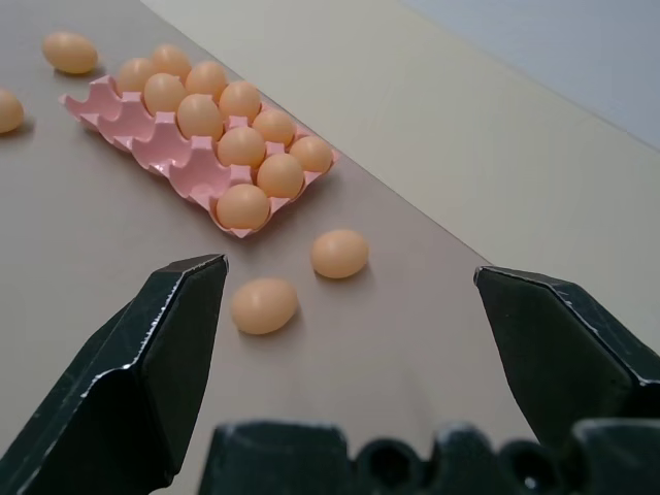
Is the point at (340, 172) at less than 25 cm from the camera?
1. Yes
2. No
2.
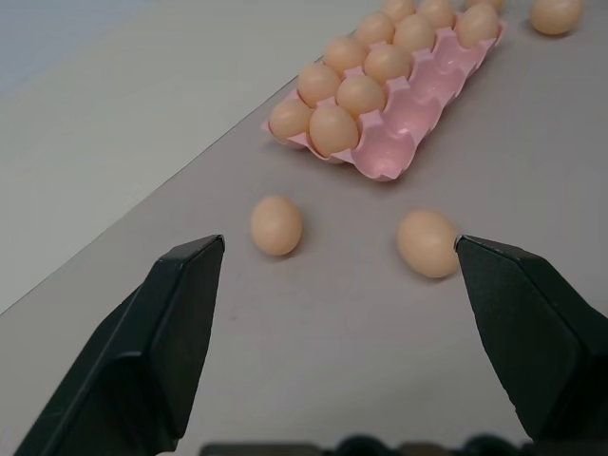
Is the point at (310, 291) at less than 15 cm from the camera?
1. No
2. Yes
1.
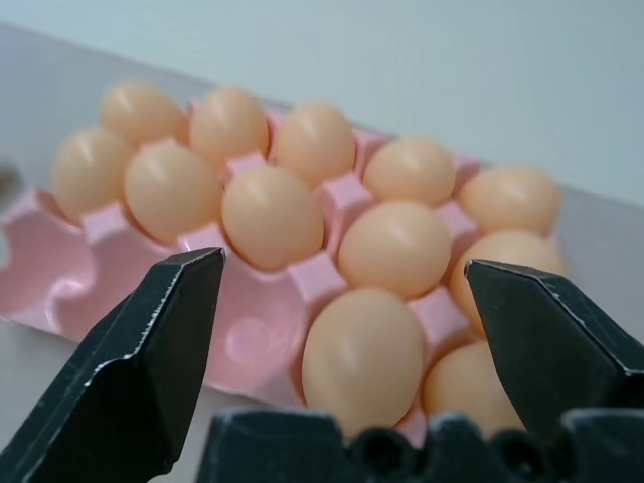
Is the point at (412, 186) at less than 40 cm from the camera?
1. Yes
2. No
1.
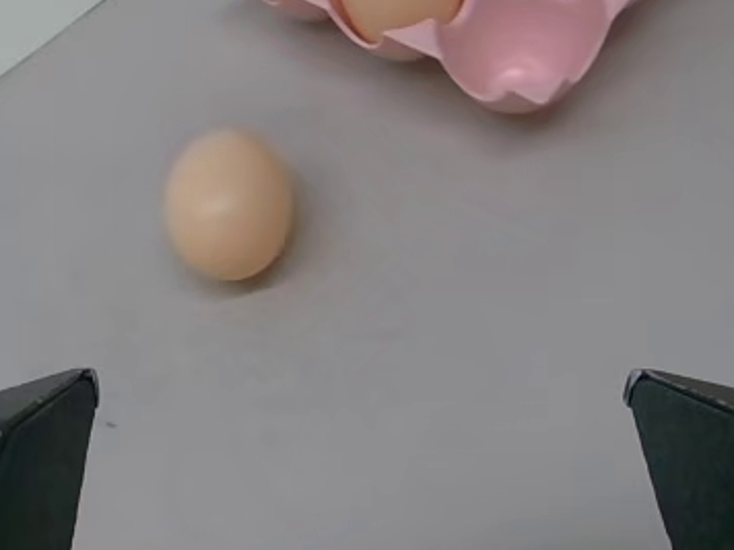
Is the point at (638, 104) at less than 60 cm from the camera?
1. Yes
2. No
1.
